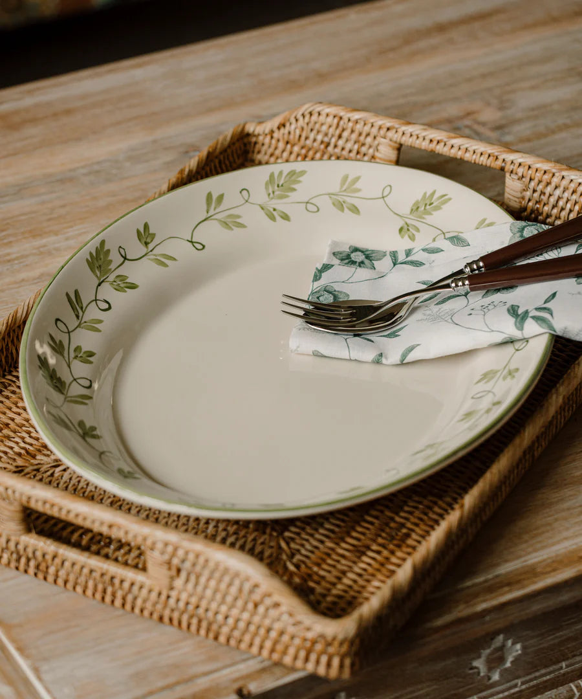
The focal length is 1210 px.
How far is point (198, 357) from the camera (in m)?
0.742
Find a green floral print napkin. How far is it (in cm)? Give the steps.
Location: (442, 307)
Opposite edges: (293, 329), (581, 290)
Span in the image = √((581 - 293)² + (329 - 290)²) = 291 px
Real span ≈ 17.4 cm
Distance from the camera = focal length · real span / span in the image = 1210 · 17.4 / 291 = 72.4 cm
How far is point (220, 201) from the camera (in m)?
0.836
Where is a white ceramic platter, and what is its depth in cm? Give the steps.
Location: (222, 354)
Opposite edges: (20, 362), (548, 337)
Span in the image = √((548 - 20)² + (362 - 337)²) = 529 px
Real span ≈ 31.7 cm
Distance from the camera = focal length · real span / span in the image = 1210 · 31.7 / 529 = 72.5 cm
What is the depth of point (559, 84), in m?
1.035
